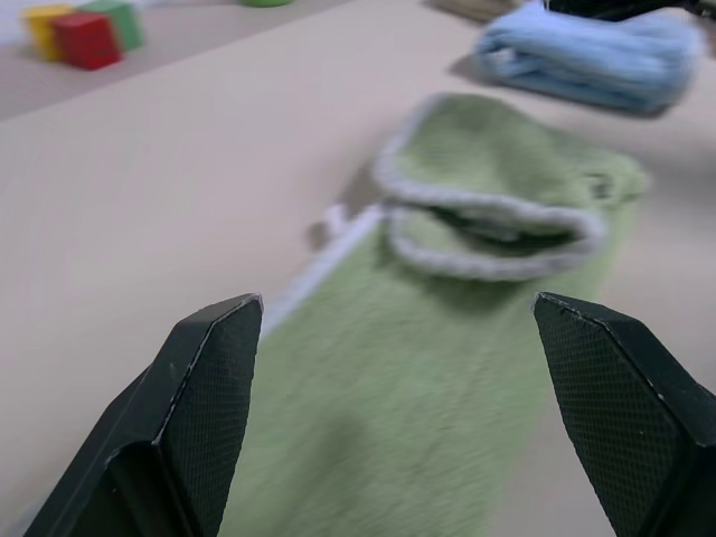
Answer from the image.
The depth of the spot at pixel (420, 450) is fourteen centimetres.
Taking depth into account, the towel at (449, 368) and the spot at pixel (472, 414) are two centimetres apart.
Checking the spot at pixel (472, 414) against the spot at pixel (241, 350), the one with less depth is the spot at pixel (241, 350).
Checking the spot at pixel (346, 463) against the towel at (449, 368), the one with less depth is the spot at pixel (346, 463).
In this image, the depth of the spot at pixel (226, 472) is roughly eight centimetres.
